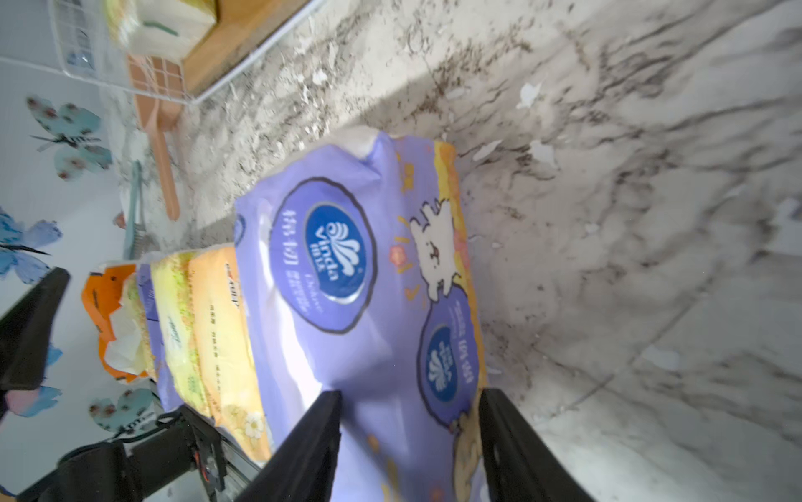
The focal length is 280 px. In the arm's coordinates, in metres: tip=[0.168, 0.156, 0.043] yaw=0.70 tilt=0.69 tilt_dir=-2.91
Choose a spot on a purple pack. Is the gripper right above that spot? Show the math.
Purple pack: pixel (349, 231)
Spot straight below the gripper: (404, 409)
Gap right in the image ≈ -0.008 m
Gap up in the image ≈ 0.057 m
Image right, in the arm's axes = (cos(yaw), sin(yaw)) = (cos(0.70), sin(0.70)) = (0.765, 0.644)
Image up, in the arm's axes = (-sin(yaw), cos(yaw)) = (-0.644, 0.765)
Move = gap right × image right + gap up × image up = -0.008 × (0.765, 0.644) + 0.057 × (-0.644, 0.765) = (-0.043, 0.038) m
New position = tip + move = (0.168, 0.156) + (-0.043, 0.038) = (0.125, 0.194) m
Length of the move = √((-0.043)² + 0.038²) = 0.057 m
Lined up (within 0.02 m)? 0.057 ≥ 0.02, so no
